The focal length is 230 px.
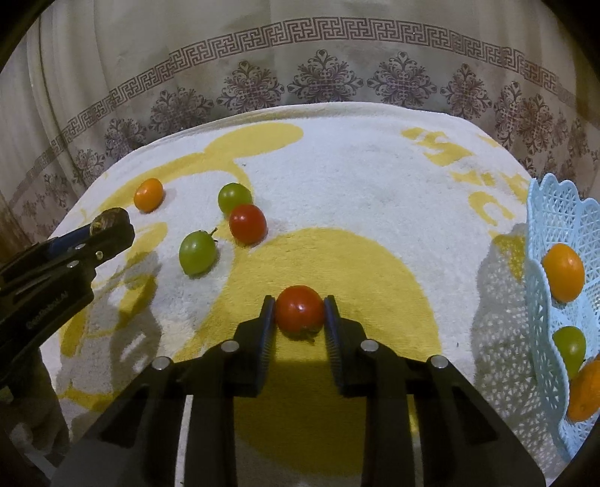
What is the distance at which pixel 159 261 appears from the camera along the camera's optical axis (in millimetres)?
175

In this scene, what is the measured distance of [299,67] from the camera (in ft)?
1.119

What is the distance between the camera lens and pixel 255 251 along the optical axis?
16.6 cm

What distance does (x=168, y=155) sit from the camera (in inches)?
12.85

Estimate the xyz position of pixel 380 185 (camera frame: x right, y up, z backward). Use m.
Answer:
(0.072, 0.051, -0.187)

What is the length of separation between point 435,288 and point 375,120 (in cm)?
25.5

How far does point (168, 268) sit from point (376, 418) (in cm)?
17.8

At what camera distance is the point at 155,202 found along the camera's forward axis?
0.226 meters

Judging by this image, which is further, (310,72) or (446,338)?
(310,72)

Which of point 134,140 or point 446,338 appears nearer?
point 446,338

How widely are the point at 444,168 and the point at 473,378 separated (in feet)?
0.617

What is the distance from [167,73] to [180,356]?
0.538 m

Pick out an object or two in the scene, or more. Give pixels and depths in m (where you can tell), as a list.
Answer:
- towel [356, 180]: 0.198 m
- blue basket [544, 292]
- red tomato [300, 309]: 0.109 m

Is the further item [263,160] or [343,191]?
[263,160]

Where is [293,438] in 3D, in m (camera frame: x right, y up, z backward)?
(-0.002, -0.094, -0.082)

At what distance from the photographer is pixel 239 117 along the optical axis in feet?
1.187

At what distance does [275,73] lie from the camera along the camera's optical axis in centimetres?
35.9

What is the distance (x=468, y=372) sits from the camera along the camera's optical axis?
0.266 feet
